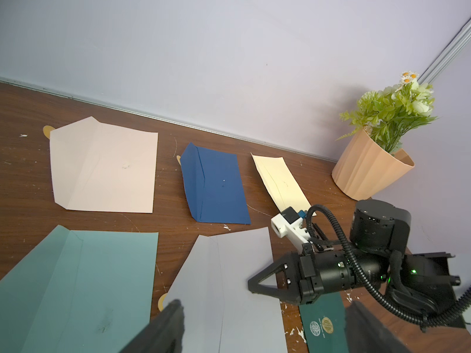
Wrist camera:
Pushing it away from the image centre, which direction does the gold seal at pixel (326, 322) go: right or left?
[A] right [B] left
[A] right

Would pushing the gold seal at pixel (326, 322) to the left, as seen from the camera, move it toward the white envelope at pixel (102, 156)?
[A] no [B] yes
[B] yes

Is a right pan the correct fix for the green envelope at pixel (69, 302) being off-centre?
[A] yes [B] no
[B] no

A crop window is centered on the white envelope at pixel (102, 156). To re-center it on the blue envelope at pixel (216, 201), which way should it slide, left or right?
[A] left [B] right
[B] right

